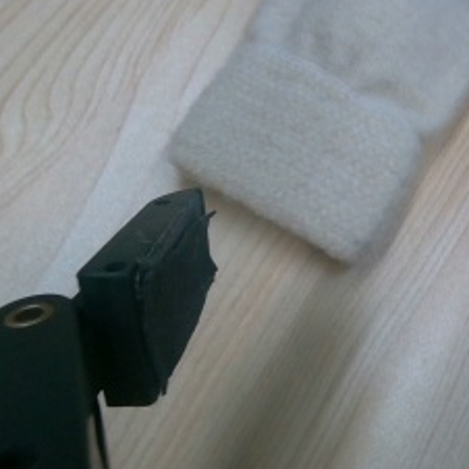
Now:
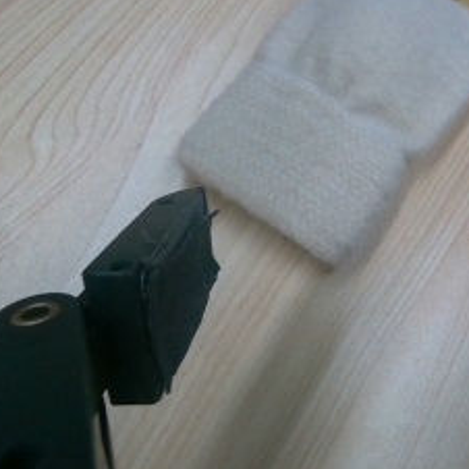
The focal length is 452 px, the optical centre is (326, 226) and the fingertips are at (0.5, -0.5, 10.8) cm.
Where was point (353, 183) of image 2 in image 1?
[367, 172]
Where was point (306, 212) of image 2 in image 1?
[318, 208]
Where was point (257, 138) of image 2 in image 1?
[257, 129]
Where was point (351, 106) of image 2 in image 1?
[358, 86]
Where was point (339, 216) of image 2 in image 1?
[354, 210]
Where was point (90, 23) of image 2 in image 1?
out of view
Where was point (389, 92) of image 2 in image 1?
[397, 67]
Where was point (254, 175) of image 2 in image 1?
[258, 171]
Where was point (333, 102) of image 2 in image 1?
[337, 83]
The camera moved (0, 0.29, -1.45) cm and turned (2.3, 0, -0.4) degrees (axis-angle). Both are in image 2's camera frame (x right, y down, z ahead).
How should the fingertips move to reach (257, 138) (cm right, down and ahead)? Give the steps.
Match in image 1: (257, 129)
Lens distortion: small
Corrected for the turn = (257, 129) rotated by (-2.3, 0, 0.4) degrees = (258, 147)
Disparity in y = 147 − 138 = 9 px, too small to triangulate
Depth by eye ≈ 16.0 cm
Right of the camera = (x − centre x) × depth / focal length = (257 − 326) × 16.0 / 452 = -2.4 cm
Down from the camera = (y − centre y) × depth / focal length = (138 − 226) × 16.0 / 452 = -3.1 cm
Offset = (right, down, depth) − fingertips = (-2.4, -3.1, 16.0) − (0.5, -0.5, 10.8) = (-2.9, -2.6, 5.2) cm
If I closed now, would that point be between the fingertips? no
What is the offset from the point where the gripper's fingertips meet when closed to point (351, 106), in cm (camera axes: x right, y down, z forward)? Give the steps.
Match in image 1: (358, 86)
Lens distortion: small
Corrected for the turn = (358, 86) rotated by (-2.3, 0, 0.4) degrees = (359, 106)
Disparity in x = 359 − 351 = 8 px, too small to triangulate
Depth by eye ≈ 16.7 cm
Right of the camera = (x − centre x) × depth / focal length = (351 − 326) × 16.7 / 452 = 0.9 cm
Down from the camera = (y − centre y) × depth / focal length = (106 − 226) × 16.7 / 452 = -4.4 cm
Offset = (right, down, depth) − fingertips = (0.9, -4.4, 16.7) − (0.5, -0.5, 10.8) = (0.4, -3.9, 5.9) cm
If I closed now, would that point be between the fingertips? no
